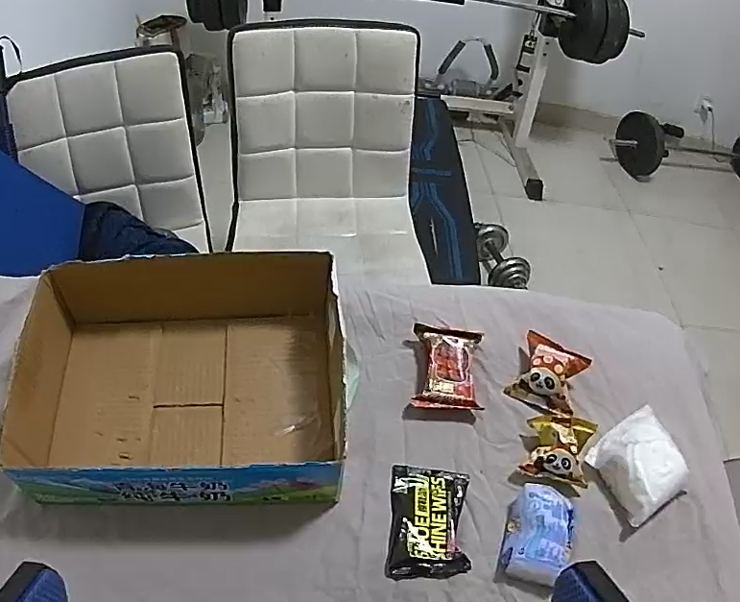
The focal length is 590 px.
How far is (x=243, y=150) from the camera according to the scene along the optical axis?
1248mm

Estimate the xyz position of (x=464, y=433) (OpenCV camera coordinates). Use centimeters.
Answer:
(10.7, 14.6, 64.6)

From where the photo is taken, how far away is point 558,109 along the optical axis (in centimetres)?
255.2

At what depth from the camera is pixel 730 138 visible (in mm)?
2645

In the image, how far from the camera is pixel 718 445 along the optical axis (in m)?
0.673

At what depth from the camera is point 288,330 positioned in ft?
2.318

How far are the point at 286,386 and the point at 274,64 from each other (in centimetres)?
76.9

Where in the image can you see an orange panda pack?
(550, 371)

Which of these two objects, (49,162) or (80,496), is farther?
(49,162)

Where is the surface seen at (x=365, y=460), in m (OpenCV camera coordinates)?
(-0.004, 0.168, 0.610)

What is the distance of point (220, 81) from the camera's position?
2.215 m

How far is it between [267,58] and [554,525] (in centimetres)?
100.7

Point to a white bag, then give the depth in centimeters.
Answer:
(636,467), 58.1 centimeters

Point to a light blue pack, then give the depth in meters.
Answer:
(540, 536), 0.534 meters

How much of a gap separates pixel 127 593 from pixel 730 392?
188.0cm

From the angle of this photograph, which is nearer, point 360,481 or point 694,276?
point 360,481

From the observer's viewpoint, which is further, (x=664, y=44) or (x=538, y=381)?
(x=664, y=44)

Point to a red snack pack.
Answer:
(446,368)

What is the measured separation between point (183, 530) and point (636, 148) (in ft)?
8.039

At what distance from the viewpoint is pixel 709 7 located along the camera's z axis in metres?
2.097

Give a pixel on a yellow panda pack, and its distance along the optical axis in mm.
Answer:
[560, 452], 598 mm

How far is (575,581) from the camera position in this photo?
10.0cm
